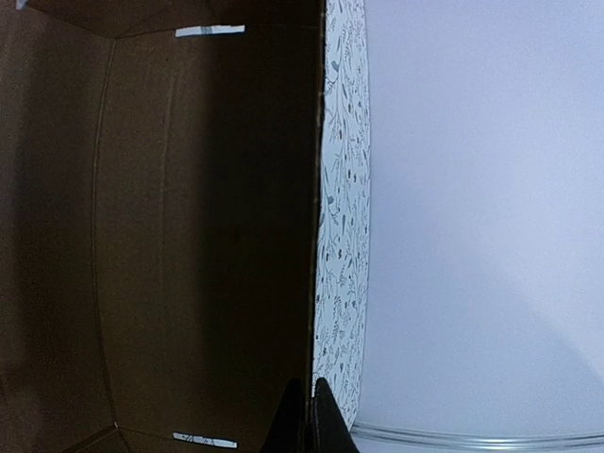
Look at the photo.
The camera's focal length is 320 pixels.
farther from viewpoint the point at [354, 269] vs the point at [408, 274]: the point at [408, 274]
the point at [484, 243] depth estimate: 0.599 m
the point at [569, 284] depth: 0.530 m
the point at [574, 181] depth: 0.504 m
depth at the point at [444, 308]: 0.646 m
